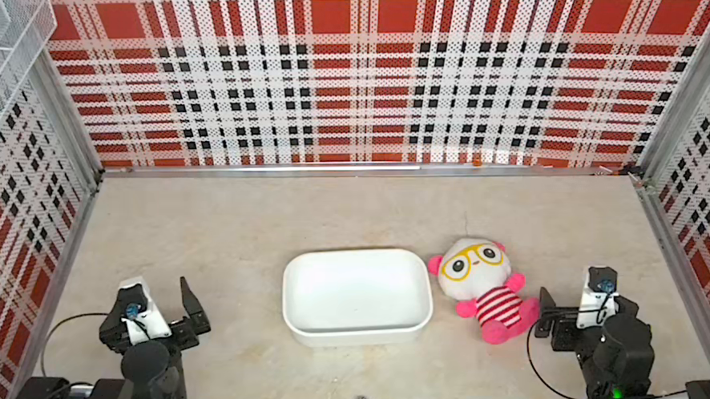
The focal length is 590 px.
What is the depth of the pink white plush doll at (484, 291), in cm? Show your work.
Edges: (456, 310), (512, 272)
Physical size ≈ 11.5 cm
Size in the image = √((512 - 456)² + (310 - 272)²) = 68 px
Depth = focal length × physical size / size in the image = 590 × 11.5 / 68 = 99.8 cm
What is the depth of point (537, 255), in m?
1.100
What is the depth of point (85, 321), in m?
1.025
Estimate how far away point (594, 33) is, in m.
1.044
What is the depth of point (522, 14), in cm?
101.2
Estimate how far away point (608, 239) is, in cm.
112.6
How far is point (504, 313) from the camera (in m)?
0.950
